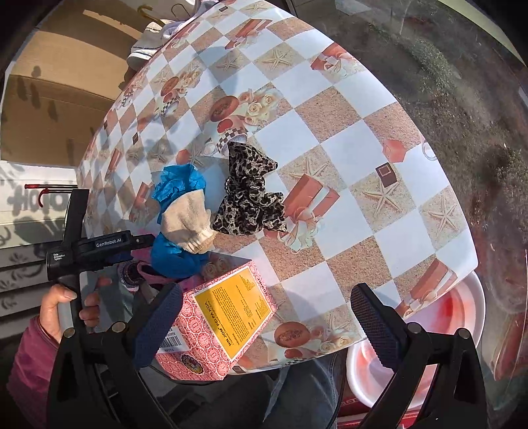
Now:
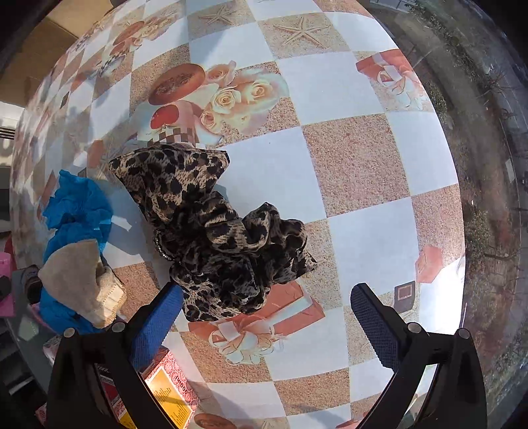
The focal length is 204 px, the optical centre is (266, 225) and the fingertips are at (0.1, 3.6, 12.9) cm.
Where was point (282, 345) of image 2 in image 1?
[322, 224]
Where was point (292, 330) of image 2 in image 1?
[324, 211]
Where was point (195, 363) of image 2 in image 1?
[271, 263]
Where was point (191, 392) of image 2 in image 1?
[270, 297]
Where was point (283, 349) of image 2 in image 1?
[324, 227]
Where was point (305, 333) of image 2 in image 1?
[332, 211]
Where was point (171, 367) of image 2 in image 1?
[254, 270]
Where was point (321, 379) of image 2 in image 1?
[358, 250]
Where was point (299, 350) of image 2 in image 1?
[334, 226]
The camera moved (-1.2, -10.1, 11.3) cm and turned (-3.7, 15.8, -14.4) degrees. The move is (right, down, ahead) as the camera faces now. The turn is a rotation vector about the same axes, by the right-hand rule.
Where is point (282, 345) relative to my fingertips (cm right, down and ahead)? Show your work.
Match in image 1: (322, 224)
Lens distortion: too large to triangulate
Estimated depth ≈ 13.7 cm
Right of the camera ≈ 1.2 cm
Down from the camera ≈ 9.3 cm
Offset = (right, down, depth) − fingertips = (1.2, 9.3, 13.7) − (0.1, 3.6, 12.9) = (1.1, 5.7, 0.8) cm
Is that point where the fingertips would close? no
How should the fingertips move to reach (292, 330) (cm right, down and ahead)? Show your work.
Match in image 1: (324, 211)
Lens distortion: too large to triangulate
Estimated depth ≈ 13.5 cm
Right of the camera ≈ 1.9 cm
Down from the camera ≈ 7.8 cm
Offset = (right, down, depth) − fingertips = (1.9, 7.8, 13.5) − (0.1, 3.6, 12.9) = (1.8, 4.2, 0.6) cm
Is that point where the fingertips would close? no
